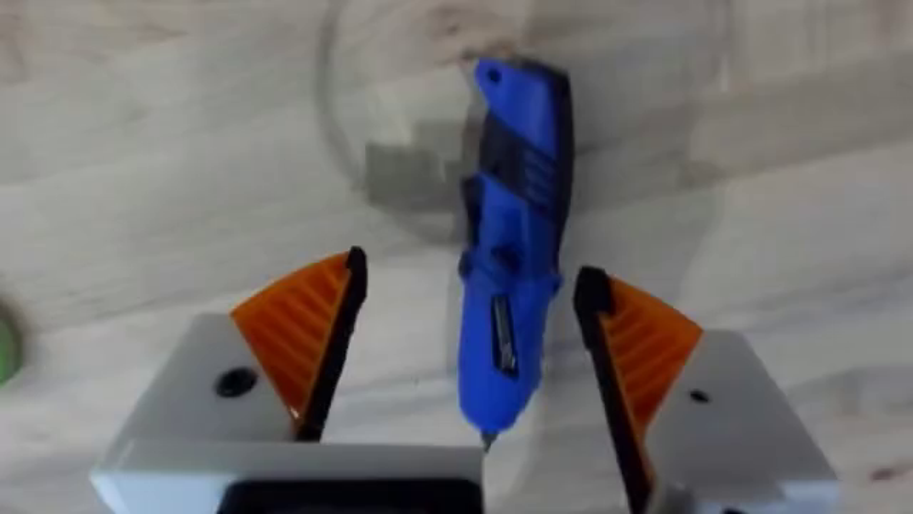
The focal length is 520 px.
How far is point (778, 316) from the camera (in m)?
0.310
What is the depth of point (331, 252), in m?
0.301
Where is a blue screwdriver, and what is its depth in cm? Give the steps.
Pixel: (518, 187)
Edge pixels: (465, 250), (556, 259)
Size in pixels = √((556 - 465)² + (259 - 250)²) = 91 px
Actual size ≈ 4.6 cm
Depth = focal length × actual size / size in pixels = 520 × 4.6 / 91 = 26.3 cm
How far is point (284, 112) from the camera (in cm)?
27.0
